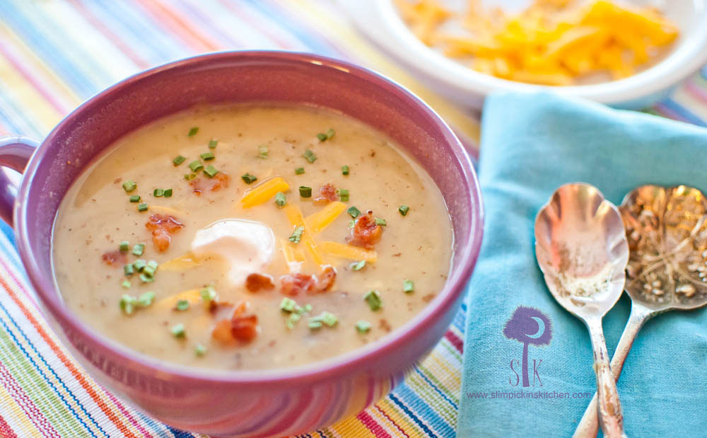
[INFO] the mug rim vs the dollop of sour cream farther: The dollop of sour cream
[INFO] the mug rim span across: 4 inches
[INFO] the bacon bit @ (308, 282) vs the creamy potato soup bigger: The creamy potato soup
